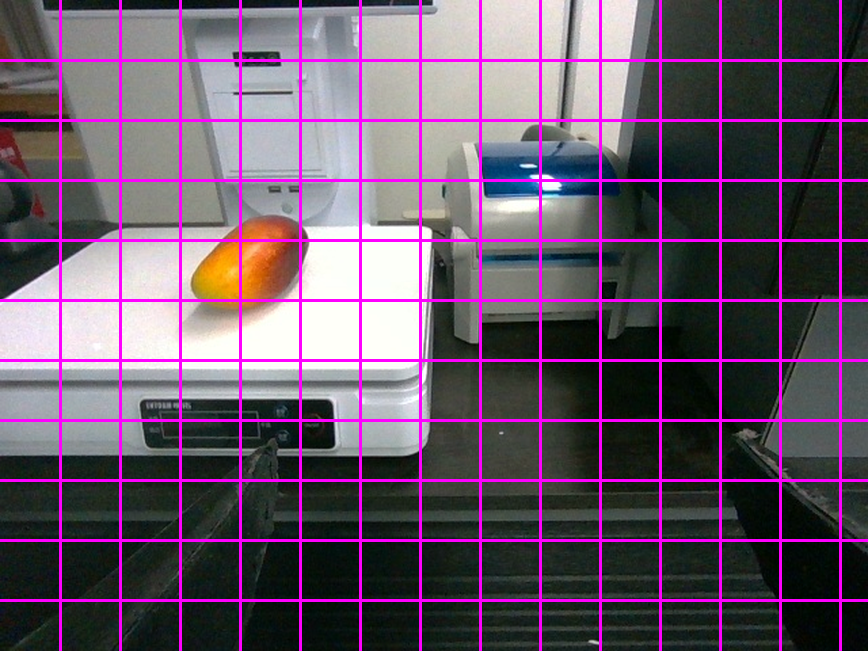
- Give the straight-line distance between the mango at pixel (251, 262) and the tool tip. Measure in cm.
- 35.0 cm
